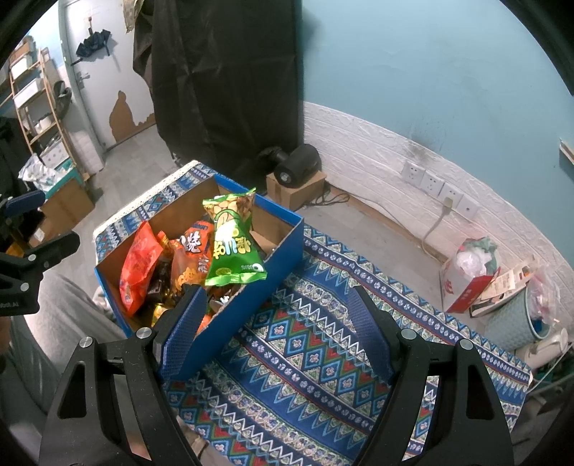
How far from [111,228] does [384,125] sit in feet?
3.098

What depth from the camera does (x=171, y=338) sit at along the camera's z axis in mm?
67

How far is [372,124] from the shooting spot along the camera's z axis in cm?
71.4

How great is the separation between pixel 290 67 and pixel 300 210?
25.02 inches

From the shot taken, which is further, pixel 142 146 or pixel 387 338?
pixel 142 146

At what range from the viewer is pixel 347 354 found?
11.67 inches

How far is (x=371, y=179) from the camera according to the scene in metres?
0.872

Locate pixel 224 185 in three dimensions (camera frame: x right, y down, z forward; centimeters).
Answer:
(-10.9, -9.5, 43.2)

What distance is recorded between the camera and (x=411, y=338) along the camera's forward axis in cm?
6.3

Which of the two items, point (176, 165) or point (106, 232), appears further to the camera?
point (176, 165)

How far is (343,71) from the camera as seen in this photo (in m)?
0.640

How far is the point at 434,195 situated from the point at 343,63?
1.962 ft

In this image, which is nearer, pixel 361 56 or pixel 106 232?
pixel 106 232

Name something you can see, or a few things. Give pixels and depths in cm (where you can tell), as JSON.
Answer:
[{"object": "blue cardboard box", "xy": [283, 251], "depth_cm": 31.8}, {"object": "red-white box", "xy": [466, 283]}, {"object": "orange bag", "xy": [190, 258], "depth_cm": 28.7}, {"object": "red bag", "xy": [137, 264], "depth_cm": 29.3}, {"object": "small carton", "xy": [293, 195], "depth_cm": 94.5}, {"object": "light bin", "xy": [516, 318]}]

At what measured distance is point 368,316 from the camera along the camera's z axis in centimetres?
8.2

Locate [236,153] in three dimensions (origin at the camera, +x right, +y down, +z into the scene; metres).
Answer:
(-0.161, -0.307, 0.824)

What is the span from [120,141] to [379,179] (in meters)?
2.537

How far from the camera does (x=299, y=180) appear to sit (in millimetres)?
929
